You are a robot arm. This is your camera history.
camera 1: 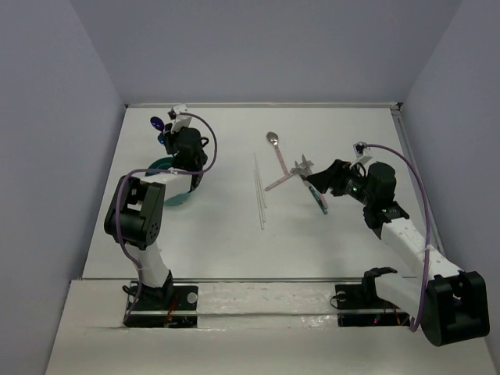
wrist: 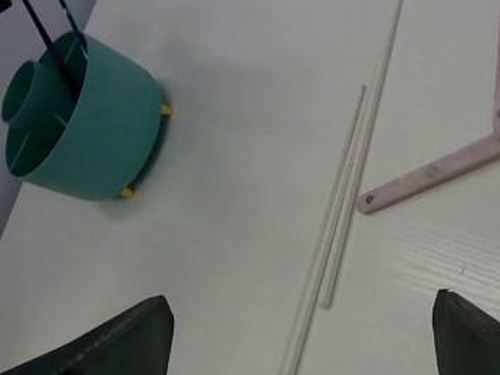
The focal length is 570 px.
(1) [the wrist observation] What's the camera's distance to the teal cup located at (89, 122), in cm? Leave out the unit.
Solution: 50.1
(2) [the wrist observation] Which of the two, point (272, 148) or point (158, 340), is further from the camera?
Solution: point (272, 148)
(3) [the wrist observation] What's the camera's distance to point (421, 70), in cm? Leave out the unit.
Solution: 36.4
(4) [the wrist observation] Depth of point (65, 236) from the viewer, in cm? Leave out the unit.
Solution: 65.1
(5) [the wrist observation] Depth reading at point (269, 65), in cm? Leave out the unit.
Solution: 48.4
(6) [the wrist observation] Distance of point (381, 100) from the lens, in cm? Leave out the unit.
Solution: 38.1
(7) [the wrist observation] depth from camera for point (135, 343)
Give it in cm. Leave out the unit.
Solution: 12.1
